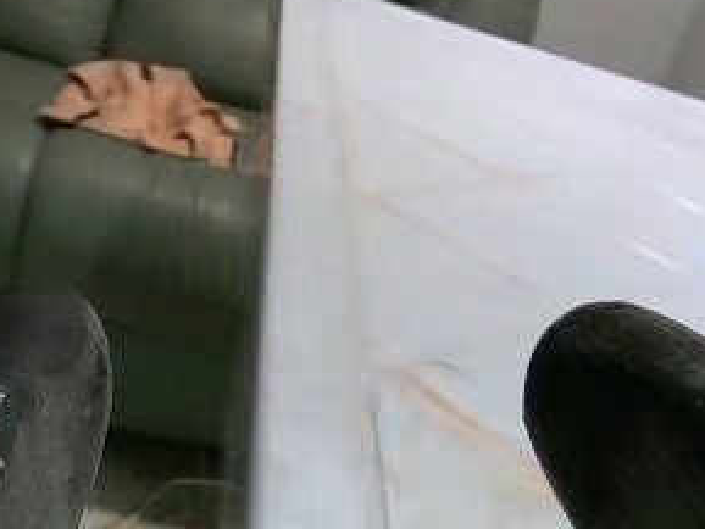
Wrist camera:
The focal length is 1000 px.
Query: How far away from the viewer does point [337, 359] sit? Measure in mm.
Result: I'd say 334 mm.
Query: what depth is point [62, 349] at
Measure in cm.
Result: Point [62, 349] sits about 8.7 cm away.
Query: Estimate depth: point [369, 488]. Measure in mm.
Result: The camera is 279 mm from point [369, 488].
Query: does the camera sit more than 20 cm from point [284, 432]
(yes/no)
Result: yes
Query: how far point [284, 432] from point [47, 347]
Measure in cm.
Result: It comes to 20.7 cm.
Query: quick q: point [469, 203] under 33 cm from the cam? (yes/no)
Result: no
